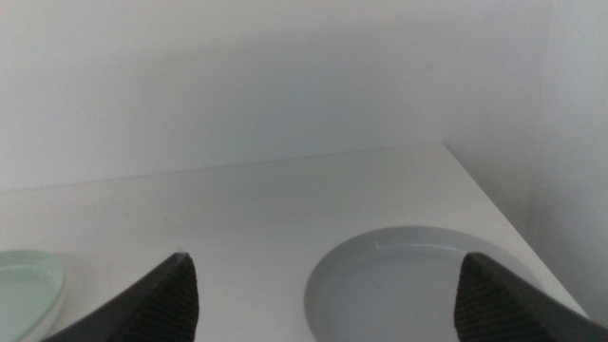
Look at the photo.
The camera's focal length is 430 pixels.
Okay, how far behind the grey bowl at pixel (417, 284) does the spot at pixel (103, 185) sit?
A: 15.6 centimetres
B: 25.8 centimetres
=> B
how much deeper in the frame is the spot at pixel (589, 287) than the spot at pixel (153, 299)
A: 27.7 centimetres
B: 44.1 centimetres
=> B
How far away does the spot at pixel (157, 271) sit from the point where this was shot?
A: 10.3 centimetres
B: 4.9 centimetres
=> A
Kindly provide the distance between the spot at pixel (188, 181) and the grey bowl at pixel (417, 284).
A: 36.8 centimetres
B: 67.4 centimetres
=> A
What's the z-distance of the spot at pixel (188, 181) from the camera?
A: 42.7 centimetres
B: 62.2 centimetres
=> B
